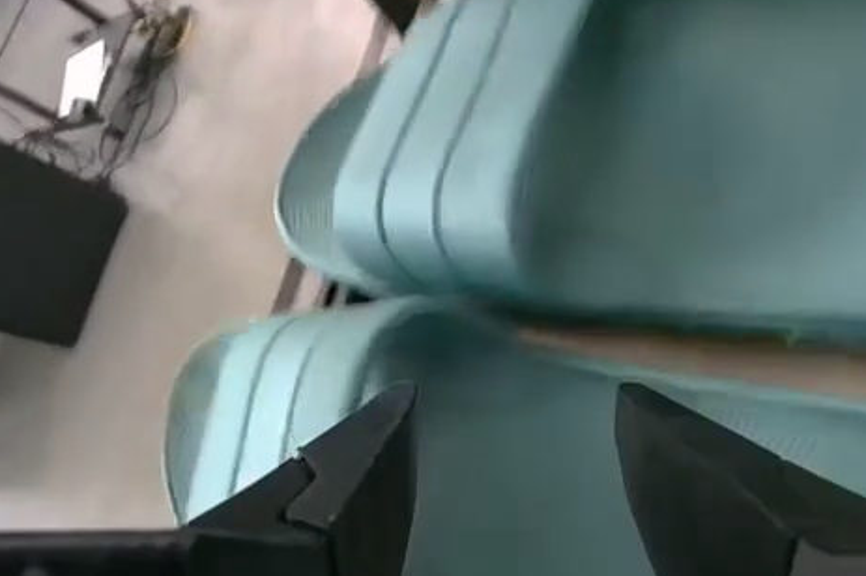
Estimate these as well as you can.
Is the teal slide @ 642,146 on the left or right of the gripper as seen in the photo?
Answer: right
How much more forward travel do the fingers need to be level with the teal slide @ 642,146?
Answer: 122 mm
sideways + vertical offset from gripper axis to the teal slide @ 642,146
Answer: right 52 mm, up 34 mm
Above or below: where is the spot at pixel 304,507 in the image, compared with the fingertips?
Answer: below
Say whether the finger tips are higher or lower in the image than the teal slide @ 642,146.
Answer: lower
